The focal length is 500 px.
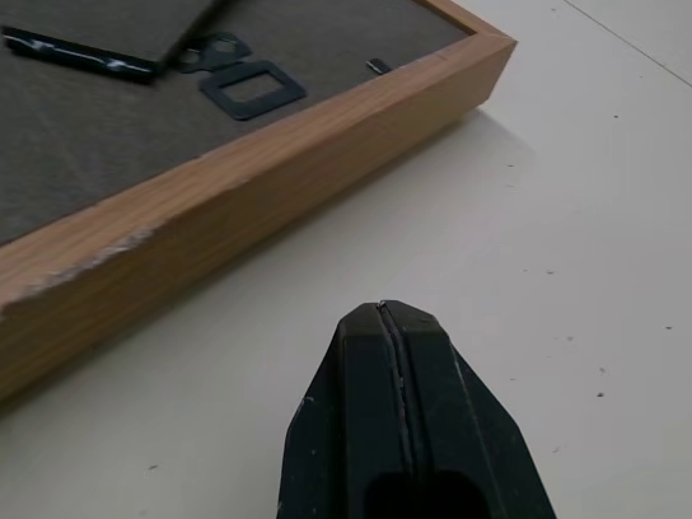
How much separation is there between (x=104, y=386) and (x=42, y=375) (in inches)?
0.51

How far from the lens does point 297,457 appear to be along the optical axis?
62 mm

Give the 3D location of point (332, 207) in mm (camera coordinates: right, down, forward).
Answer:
(-4, -15, 149)

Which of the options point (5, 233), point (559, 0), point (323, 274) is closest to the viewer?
point (5, 233)

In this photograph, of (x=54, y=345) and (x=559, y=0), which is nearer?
(x=54, y=345)

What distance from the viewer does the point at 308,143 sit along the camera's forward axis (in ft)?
0.398

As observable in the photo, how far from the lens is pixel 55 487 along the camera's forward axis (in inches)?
3.60

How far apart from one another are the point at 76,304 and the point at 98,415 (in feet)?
0.083

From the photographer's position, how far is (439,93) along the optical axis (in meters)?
0.156

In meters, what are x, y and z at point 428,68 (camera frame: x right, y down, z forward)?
(0.025, -0.059, 0.155)

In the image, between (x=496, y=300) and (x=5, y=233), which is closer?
(x=5, y=233)

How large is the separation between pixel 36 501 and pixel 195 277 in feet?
0.178

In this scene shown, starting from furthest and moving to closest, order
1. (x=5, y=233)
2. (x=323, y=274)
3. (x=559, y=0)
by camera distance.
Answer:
(x=559, y=0), (x=323, y=274), (x=5, y=233)

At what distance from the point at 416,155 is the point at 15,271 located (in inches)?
4.99

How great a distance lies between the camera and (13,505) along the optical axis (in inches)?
3.48

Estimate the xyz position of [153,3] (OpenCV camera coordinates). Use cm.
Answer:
(-5.5, -7.3, 13.9)

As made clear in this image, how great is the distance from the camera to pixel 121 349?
0.109 m

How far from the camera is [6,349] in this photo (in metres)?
0.086

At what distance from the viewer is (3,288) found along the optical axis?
0.082 meters

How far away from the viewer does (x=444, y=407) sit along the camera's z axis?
63 millimetres

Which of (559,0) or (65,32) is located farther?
(559,0)

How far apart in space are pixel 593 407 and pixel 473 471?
0.275ft

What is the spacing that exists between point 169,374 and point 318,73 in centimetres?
9.5
